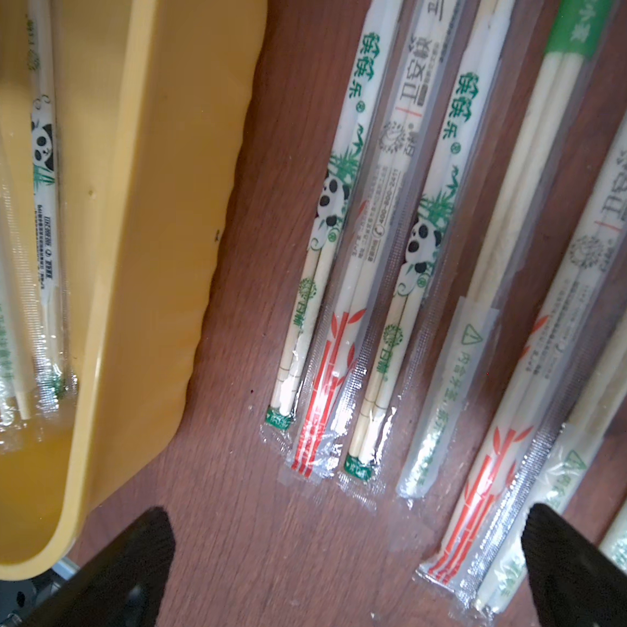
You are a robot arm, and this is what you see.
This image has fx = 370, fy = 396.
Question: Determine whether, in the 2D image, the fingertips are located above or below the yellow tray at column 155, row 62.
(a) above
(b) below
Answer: (b) below

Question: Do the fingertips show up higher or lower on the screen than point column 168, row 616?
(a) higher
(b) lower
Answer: (a) higher

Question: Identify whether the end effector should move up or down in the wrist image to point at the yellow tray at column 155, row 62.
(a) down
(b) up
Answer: (b) up

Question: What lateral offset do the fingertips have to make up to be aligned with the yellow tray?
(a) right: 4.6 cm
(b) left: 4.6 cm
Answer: (b) left: 4.6 cm

